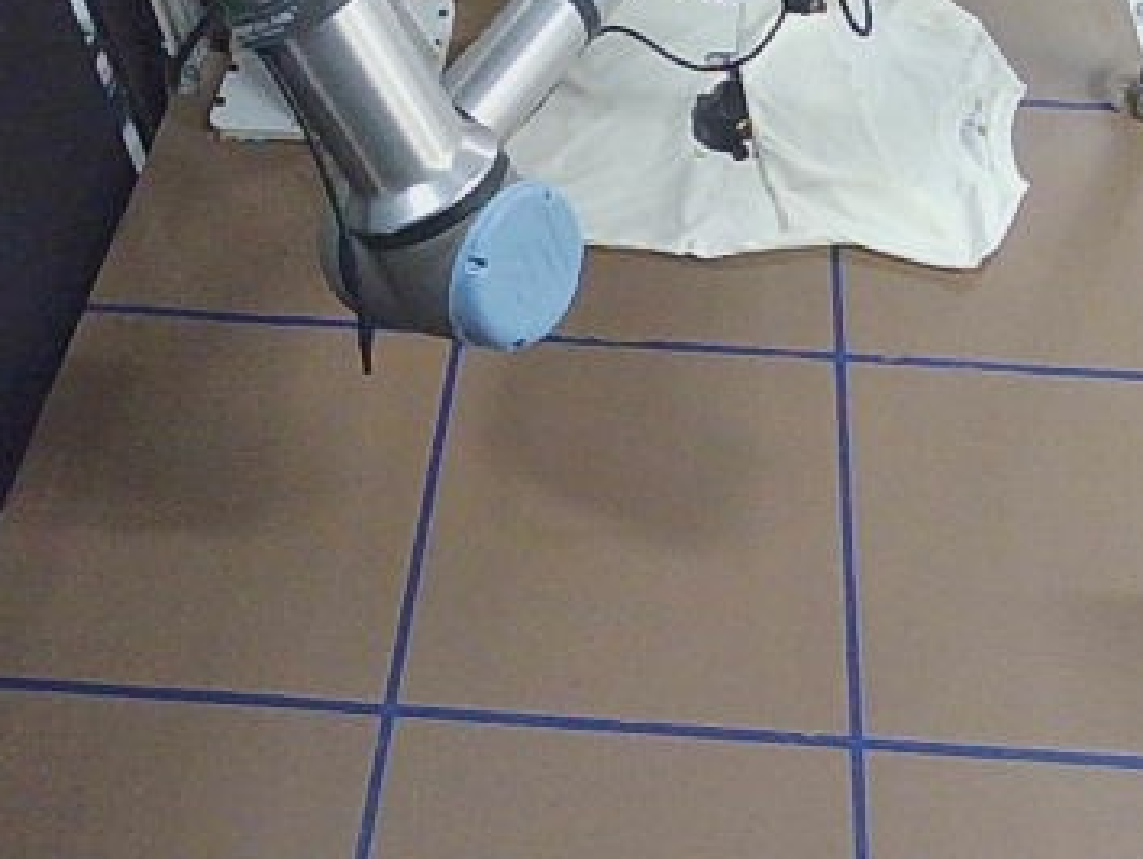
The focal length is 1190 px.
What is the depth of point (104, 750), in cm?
100.2
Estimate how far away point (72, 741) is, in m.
1.006
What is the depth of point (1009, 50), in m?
1.513
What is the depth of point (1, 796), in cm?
97.9
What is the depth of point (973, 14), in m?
1.548
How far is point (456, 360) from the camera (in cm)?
123.5
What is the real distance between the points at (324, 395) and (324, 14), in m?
0.586
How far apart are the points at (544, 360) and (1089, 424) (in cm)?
55.4
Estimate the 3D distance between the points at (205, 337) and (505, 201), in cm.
60.5
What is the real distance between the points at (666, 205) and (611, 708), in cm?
58.6
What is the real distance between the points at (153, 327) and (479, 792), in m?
0.609
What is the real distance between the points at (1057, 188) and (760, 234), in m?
0.361
